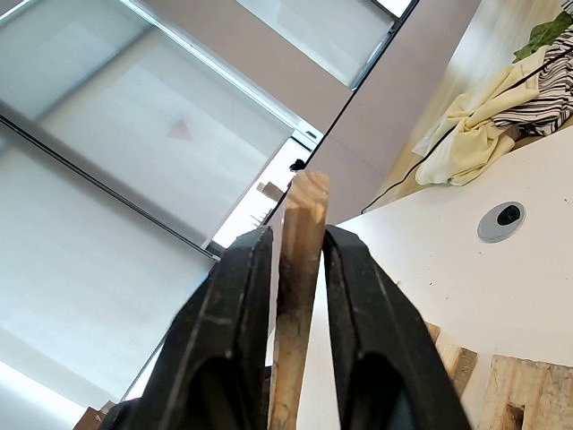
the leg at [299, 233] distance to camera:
0.085 meters
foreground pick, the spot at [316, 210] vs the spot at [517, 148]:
The spot at [316, 210]
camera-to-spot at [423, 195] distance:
0.524 meters
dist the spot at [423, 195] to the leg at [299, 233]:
0.510 meters
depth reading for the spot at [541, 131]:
0.350 meters
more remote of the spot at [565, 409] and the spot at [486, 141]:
The spot at [486, 141]
